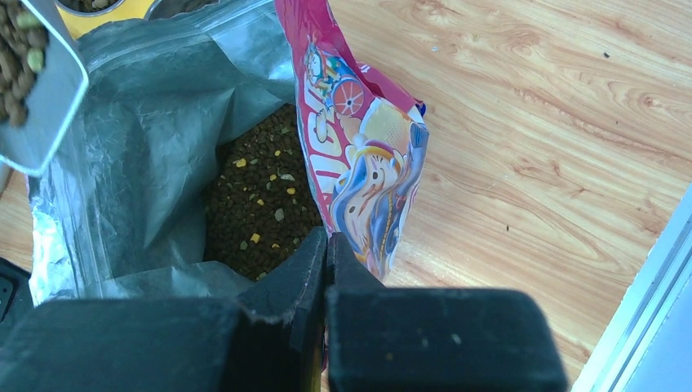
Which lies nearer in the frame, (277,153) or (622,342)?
(277,153)

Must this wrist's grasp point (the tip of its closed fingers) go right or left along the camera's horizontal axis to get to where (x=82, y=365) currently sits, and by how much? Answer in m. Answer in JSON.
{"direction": "left", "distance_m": 0.016}

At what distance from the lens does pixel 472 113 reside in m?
0.42

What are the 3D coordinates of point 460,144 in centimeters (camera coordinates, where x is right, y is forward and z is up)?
(14.4, 42.7, 6.1)

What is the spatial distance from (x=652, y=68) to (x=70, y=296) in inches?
22.84

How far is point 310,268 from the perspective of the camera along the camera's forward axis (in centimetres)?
10.0

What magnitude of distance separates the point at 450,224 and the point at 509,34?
238mm

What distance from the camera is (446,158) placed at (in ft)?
1.41

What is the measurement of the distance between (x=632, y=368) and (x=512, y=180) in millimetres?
273

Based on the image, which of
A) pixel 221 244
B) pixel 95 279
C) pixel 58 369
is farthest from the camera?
pixel 221 244

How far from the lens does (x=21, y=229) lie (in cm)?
50.4

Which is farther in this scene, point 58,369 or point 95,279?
point 95,279

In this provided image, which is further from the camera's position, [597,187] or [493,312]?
[597,187]

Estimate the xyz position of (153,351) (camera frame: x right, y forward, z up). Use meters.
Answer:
(-0.017, 0.030, -0.014)

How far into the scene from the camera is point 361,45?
17.15 inches

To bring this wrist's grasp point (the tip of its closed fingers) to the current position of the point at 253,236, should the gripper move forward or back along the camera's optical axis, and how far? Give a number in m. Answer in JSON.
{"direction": "forward", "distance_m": 0.190}

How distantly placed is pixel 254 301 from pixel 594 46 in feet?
1.62

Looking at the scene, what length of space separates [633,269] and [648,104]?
19.2cm

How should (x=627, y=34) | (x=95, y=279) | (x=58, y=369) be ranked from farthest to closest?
(x=627, y=34) → (x=95, y=279) → (x=58, y=369)

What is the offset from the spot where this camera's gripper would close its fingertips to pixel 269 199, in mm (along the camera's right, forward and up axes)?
(-66, 199, 12)

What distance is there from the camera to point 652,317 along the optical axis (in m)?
0.42

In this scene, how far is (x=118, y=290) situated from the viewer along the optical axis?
0.20 meters

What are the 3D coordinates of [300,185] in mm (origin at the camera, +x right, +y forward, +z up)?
(-42, 352, 8)

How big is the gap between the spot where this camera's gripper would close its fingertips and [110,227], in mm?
142

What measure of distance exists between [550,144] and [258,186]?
0.34 meters

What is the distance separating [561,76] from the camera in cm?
41.0

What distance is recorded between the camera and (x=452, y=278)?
1.431 ft
